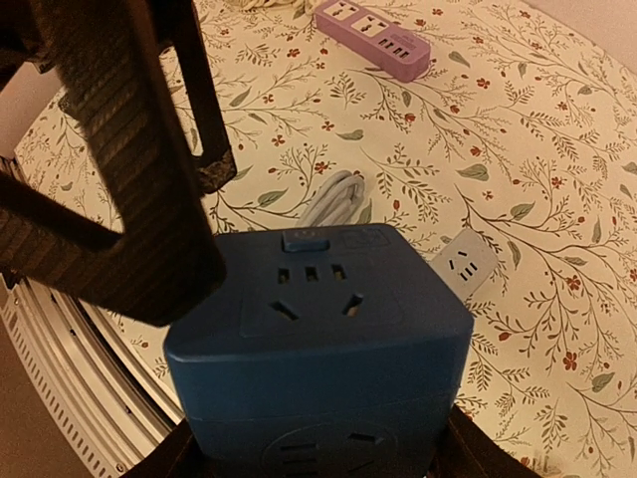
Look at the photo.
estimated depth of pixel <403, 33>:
33.7cm.
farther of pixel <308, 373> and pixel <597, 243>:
Pixel <597, 243>.
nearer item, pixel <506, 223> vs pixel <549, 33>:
Pixel <506, 223>.
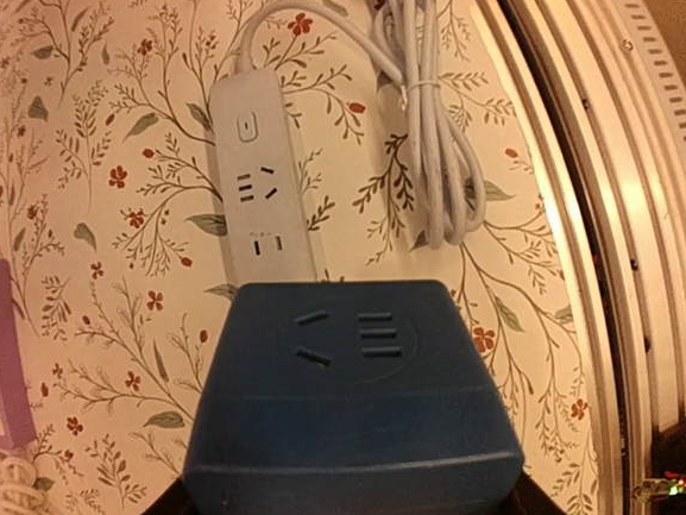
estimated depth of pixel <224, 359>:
7.9cm.
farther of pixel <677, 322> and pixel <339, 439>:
Pixel <677, 322>.
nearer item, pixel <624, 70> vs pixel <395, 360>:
Pixel <395, 360>.
